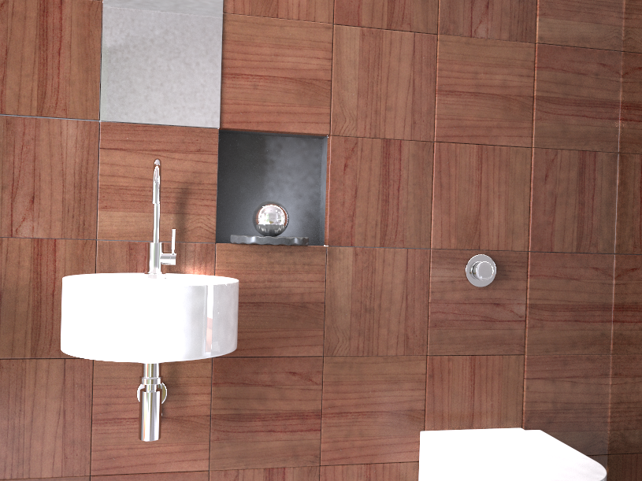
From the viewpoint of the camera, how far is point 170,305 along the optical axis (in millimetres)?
1514

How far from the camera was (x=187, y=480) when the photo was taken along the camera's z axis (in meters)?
1.93

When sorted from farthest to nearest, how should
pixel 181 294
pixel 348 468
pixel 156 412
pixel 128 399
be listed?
pixel 348 468 → pixel 128 399 → pixel 156 412 → pixel 181 294

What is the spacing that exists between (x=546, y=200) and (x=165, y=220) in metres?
1.14

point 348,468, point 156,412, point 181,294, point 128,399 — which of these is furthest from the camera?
point 348,468

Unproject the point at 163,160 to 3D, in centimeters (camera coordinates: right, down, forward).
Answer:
(-43, -22, 191)

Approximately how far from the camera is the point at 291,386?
1.99 m

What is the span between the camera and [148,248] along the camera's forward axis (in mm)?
1845

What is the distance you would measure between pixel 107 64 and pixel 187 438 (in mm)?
1040

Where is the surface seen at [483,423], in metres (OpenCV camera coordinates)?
(0.49, 0.56, 2.12)

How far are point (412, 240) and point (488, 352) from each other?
418 mm

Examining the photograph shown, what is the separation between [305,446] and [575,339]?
2.95 feet

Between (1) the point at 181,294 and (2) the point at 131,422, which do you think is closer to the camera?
(1) the point at 181,294

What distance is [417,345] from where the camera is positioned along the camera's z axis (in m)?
2.07

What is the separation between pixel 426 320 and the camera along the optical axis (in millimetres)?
2074

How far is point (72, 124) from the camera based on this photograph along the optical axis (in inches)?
72.9

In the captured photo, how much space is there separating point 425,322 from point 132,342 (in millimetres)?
919

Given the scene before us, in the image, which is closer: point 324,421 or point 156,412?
point 156,412

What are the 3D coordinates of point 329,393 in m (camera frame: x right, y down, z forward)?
(0.02, 0.44, 2.01)

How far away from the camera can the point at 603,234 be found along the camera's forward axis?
2182 millimetres

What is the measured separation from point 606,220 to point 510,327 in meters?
0.46

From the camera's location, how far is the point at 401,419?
6.77ft

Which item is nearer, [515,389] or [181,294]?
[181,294]
